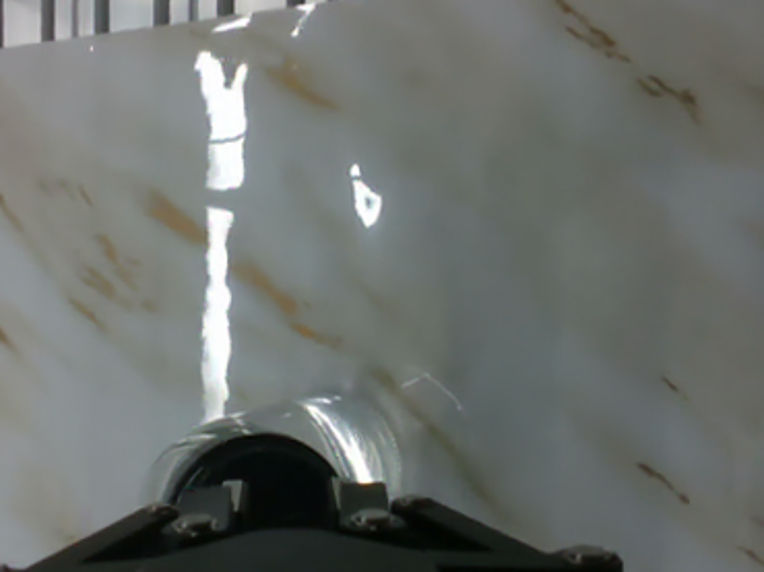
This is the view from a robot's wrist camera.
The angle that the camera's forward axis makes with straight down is 26°.
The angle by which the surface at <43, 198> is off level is 0°.
